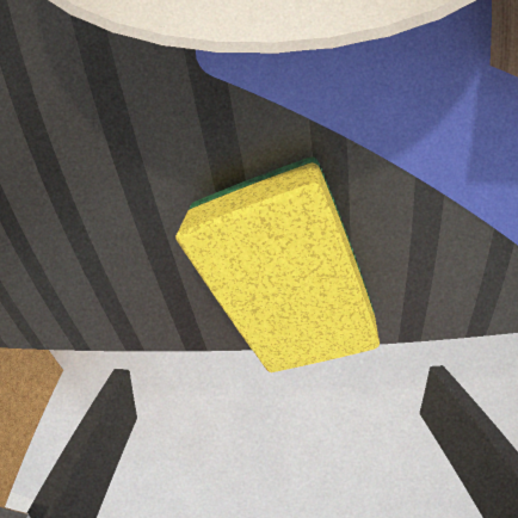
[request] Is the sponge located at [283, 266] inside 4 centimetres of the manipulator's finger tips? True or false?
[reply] False.
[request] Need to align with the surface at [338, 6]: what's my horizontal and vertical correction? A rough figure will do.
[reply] 2 centimetres right and 12 centimetres up.
